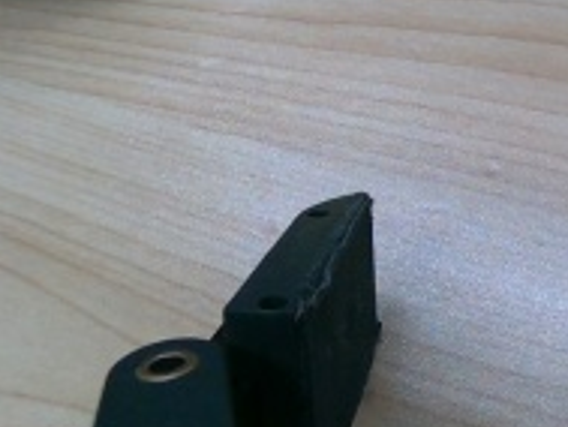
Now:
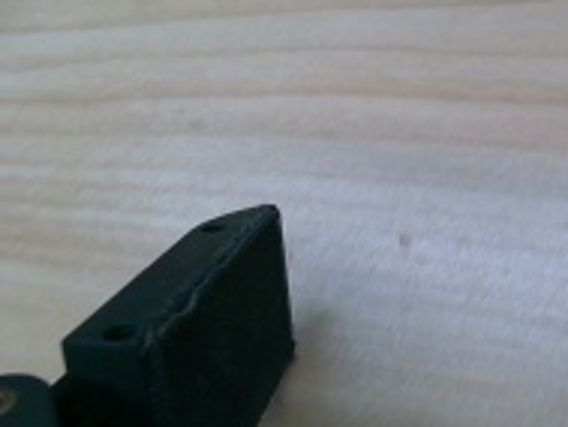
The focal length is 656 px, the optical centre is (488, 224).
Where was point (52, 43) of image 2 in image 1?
out of view
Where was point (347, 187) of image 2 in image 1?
[547, 119]
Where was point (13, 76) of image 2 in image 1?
out of view
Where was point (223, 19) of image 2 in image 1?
out of view
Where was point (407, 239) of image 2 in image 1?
out of view
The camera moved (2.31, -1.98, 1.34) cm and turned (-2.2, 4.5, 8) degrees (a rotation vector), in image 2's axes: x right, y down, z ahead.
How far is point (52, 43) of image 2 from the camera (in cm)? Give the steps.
Match in image 1: out of view, so can't triangulate
Depth by eye ≈ 13.0 cm
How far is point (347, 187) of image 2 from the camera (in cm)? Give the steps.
Match in image 1: (547, 119)
Lens distortion: small
With the camera's turn undone = (547, 119) rotated by (2.2, -4.5, -8) degrees = (479, 90)
Shift in x = 479 - 347 = 132 px
Pixels from centre = 479 - 488 = -9 px
Depth = (focal length * move right - pixels from centre * move ahead) / shift = (656 * 2.31 - (-9) * 1.34) / 132 = (1515.36 - (-12.06)) / 132 = 1527.42 / 132 = 11.6 cm
